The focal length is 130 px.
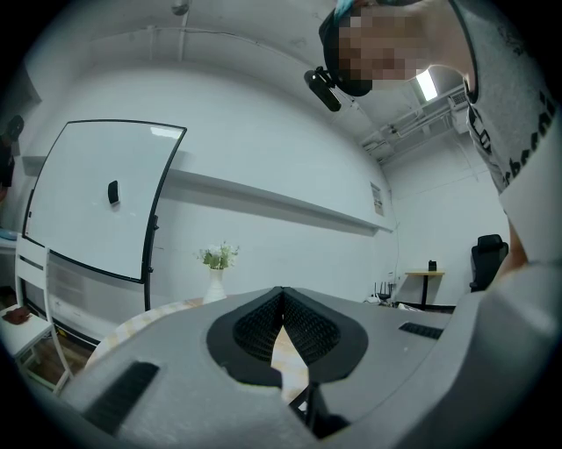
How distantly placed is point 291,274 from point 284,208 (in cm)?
59.9

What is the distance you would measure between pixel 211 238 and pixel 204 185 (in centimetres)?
40.4

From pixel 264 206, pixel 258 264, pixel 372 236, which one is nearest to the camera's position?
pixel 258 264

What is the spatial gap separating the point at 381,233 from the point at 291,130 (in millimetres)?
2192

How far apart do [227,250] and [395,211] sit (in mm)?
3051

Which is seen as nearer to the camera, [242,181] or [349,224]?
[242,181]

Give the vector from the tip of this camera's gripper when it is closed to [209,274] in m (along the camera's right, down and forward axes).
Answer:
(-0.505, 0.316, 0.717)

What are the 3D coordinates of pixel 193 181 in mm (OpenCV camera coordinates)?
(-636, -297, 848)

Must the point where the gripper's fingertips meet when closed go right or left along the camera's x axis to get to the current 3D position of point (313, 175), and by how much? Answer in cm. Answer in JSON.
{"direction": "right", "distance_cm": 31.3}

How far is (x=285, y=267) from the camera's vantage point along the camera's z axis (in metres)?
1.10

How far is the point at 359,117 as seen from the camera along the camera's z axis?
1.60 meters

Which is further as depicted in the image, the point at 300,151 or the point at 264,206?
the point at 300,151

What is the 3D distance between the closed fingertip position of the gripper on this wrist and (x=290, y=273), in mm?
1081

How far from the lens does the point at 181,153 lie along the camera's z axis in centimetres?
71.8

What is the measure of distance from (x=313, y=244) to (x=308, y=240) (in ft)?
0.22

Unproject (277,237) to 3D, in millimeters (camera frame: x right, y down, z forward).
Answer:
(-29, 127, 1120)

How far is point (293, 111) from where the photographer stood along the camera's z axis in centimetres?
135.0

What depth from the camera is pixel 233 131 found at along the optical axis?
3.044 ft

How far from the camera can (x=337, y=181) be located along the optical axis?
143.4 centimetres

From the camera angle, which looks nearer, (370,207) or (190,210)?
(190,210)

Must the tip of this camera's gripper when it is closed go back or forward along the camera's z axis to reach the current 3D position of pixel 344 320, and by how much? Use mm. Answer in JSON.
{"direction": "back", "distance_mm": 57}

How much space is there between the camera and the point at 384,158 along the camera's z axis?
2370 mm

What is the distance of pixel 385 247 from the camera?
2.02 metres

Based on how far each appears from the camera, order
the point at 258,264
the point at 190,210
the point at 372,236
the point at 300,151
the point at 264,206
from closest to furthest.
the point at 190,210 < the point at 258,264 < the point at 264,206 < the point at 300,151 < the point at 372,236

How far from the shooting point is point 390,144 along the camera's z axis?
6.505ft

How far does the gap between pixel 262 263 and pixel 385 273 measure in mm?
2352

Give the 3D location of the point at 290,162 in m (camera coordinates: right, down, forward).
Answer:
(0.089, -0.544, 1.141)
